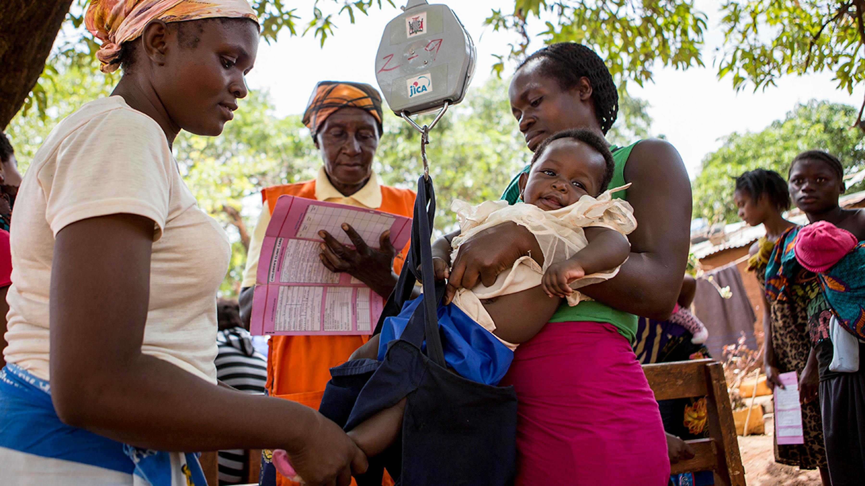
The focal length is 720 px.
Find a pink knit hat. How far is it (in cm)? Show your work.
Position in the image: (823, 246)
Endpoints: (796, 254), (855, 236)
Span in pixels = √((855 − 796)² + (254 − 236)²) = 62 px
Actual span ≈ 18.7 cm
Depth = focal length × actual span ÷ span in pixels = 720 × 18.7 ÷ 62 = 217.2 cm
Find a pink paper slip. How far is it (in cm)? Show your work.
Position in the image: (305, 275)
Endpoints: (274, 334), (359, 207)
Span in pixels = √((359 − 274)² + (334 − 207)²) = 153 px
Actual span ≈ 34.4 cm
Depth = focal length × actual span ÷ span in pixels = 720 × 34.4 ÷ 153 = 161.9 cm
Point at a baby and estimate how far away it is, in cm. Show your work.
Position in the image: (530, 280)
Endpoints: (361, 449), (611, 156)
Span in pixels = √((611 − 361)² + (449 − 156)²) = 385 px
Actual span ≈ 62.9 cm
Depth = focal length × actual span ÷ span in pixels = 720 × 62.9 ÷ 385 = 117.6 cm
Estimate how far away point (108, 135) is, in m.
0.906
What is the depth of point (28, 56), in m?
2.014
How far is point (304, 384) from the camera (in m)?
1.712
